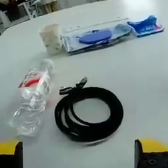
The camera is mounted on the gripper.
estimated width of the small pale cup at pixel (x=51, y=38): 5.2 cm
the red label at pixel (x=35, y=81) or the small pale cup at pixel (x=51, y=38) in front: The red label
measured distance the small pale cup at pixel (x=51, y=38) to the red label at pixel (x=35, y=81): 18.5 cm
